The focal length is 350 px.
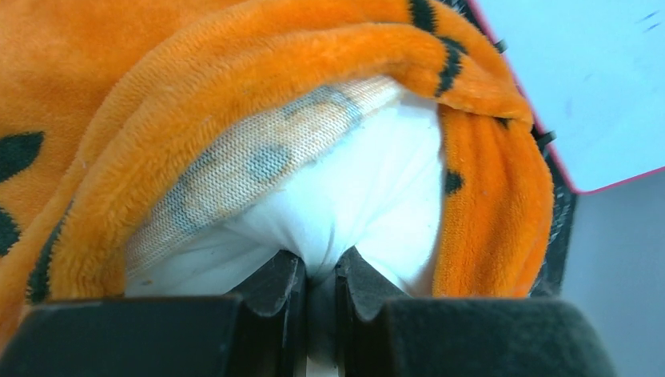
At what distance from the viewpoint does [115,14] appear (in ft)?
0.560

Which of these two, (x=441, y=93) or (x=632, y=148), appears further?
(x=632, y=148)

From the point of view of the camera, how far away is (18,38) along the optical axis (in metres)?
0.162

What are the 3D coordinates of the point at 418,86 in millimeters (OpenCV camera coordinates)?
(35, -41, 141)

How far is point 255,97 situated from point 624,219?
669 millimetres

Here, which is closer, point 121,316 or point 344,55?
point 121,316

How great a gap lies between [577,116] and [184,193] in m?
0.515

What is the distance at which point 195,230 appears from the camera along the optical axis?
11.3 cm

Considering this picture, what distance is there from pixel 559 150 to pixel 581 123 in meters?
0.046

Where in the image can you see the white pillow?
(378,188)

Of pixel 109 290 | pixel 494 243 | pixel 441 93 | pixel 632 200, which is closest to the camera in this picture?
pixel 109 290

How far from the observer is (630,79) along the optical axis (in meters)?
0.417

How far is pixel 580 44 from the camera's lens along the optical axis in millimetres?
404

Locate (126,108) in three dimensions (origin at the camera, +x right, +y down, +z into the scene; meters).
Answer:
(-0.068, -0.026, 0.112)

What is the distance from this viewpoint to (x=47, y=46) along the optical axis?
0.165 m

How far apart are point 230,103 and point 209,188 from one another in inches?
1.10

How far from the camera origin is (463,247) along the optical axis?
6.59 inches

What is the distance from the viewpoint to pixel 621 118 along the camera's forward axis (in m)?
0.445
